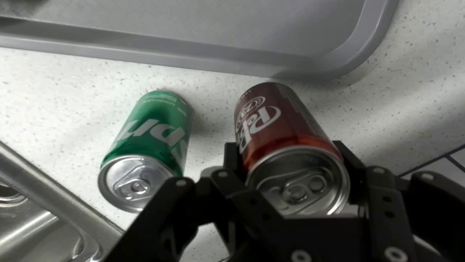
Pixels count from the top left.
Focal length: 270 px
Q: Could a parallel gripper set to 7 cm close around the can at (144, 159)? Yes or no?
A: yes
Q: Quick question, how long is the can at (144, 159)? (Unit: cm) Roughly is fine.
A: 11
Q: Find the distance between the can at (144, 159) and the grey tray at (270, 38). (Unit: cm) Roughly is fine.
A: 15
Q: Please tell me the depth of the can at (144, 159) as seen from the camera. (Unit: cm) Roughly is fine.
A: 17
